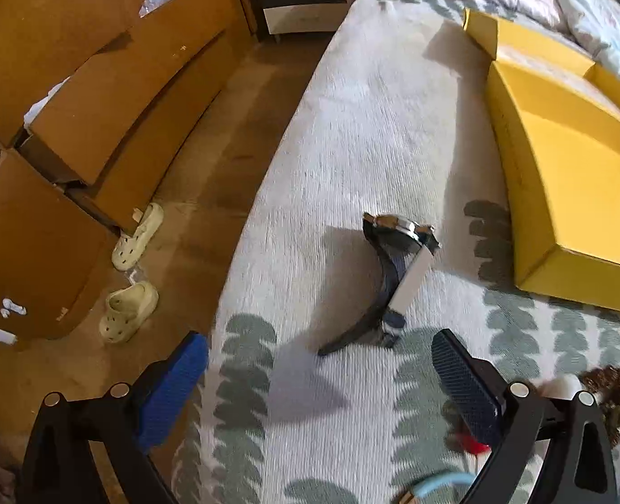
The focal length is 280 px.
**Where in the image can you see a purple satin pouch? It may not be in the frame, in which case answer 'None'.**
None

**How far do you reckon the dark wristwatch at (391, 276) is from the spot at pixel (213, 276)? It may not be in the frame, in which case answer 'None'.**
About 62.8cm, straight-line.

